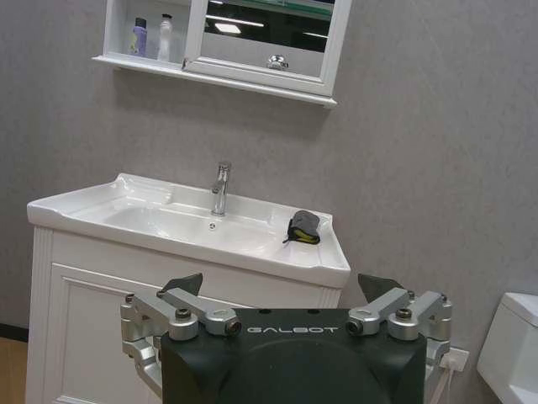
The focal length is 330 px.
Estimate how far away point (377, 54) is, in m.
1.081
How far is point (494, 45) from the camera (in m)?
1.045
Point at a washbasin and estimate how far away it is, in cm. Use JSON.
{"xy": [157, 215], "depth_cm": 110.4}
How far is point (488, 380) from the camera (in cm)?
117.9
